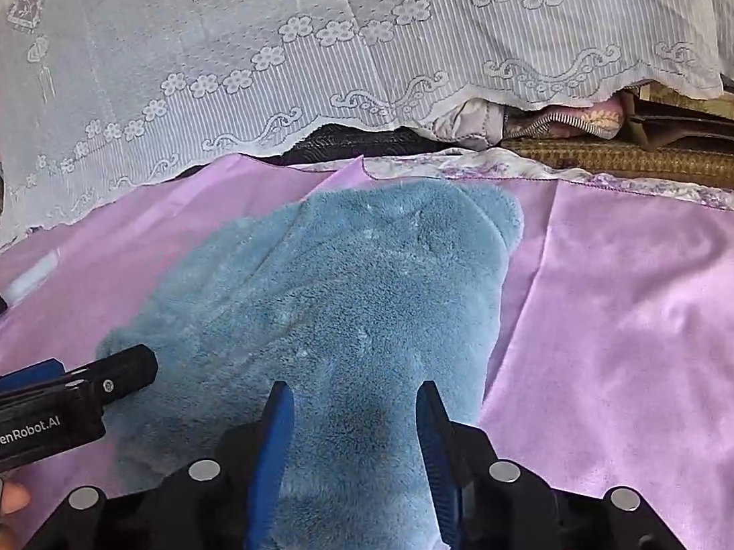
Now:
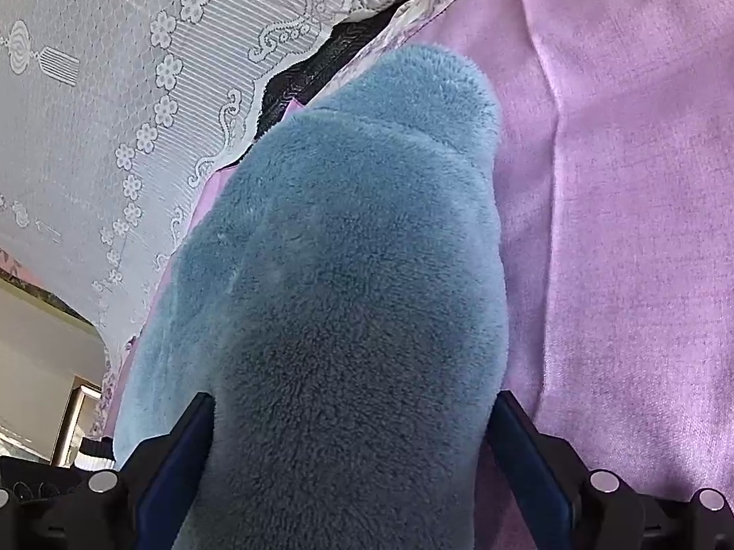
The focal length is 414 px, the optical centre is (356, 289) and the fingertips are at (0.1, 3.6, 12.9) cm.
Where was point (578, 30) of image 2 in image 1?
[572, 236]
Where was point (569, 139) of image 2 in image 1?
[541, 279]
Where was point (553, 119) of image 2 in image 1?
[536, 268]
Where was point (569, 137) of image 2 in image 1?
[541, 279]
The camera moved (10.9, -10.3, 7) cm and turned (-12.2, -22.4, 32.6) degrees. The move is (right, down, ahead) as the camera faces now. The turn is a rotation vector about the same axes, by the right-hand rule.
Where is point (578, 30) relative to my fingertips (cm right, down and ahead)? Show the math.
In image 1: (572, 236)
Lens distortion: too large to triangulate
Estimated depth ≈ 12.4 cm
Right of the camera ≈ 8.9 cm
Down from the camera ≈ -10.4 cm
From the fingertips = (right, down, depth) - fingertips = (8.9, -10.4, 12.4) - (0.1, 3.6, 12.9) = (8.8, -14.0, -0.5) cm
Is that point where the fingertips would close? no
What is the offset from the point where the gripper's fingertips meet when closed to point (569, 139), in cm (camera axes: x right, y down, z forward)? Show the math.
In image 1: (541, 279)
Lens distortion: large, but it mostly cancels out here
Corrected for the turn = (541, 279) rotated by (12.2, 22.4, -32.6) degrees = (720, -20)
Parallax in y = -20 - 139 = -159 px
Pixels from centre = -20 - 289 = -309 px
Depth = (focal length · move down - pixels from centre · move ahead) / parallax = (414 · (-10.3) - (-309) · 7) / (-159) = (-4264.2 - (-2163)) / (-159) = -2101.2 / (-159) = 13.2 cm
Right of the camera ≈ 7.9 cm
Down from the camera ≈ -5.6 cm
From the fingertips = (right, down, depth) - fingertips = (7.9, -5.6, 13.2) - (0.1, 3.6, 12.9) = (7.8, -9.2, 0.3) cm
Is that point where the fingertips would close? no
